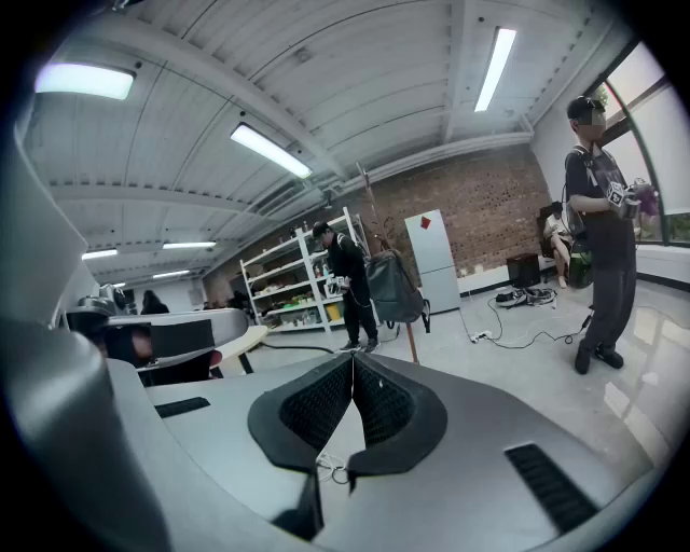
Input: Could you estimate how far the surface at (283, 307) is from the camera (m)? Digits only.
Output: 3.09
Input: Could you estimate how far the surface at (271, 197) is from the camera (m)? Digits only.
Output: 2.59
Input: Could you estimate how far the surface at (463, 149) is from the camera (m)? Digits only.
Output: 1.87
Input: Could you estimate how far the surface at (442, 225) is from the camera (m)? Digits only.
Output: 1.87
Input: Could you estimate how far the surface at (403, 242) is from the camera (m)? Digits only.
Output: 2.61
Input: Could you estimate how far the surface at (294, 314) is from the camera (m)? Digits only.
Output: 3.07
